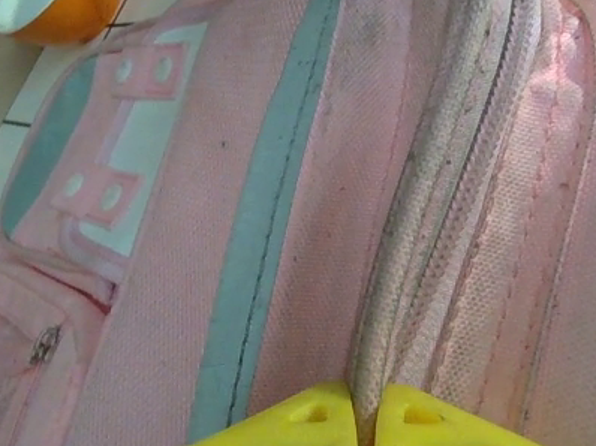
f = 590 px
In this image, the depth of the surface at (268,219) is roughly 13 cm.
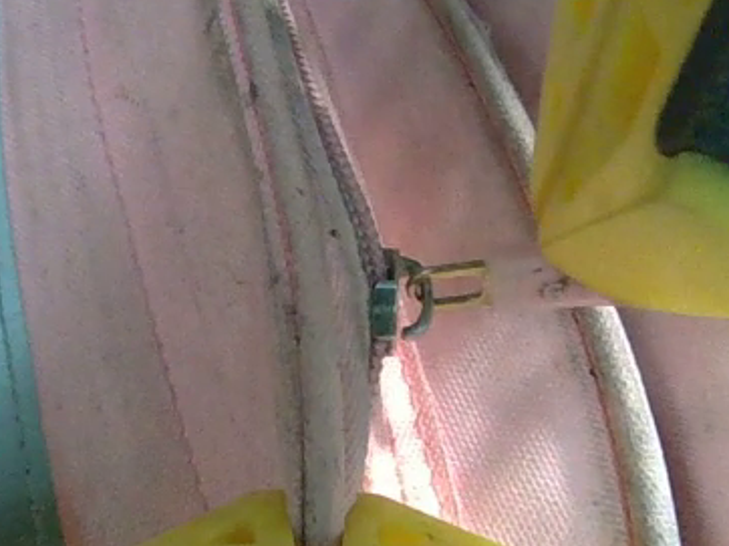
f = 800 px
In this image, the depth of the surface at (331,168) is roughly 11 cm.
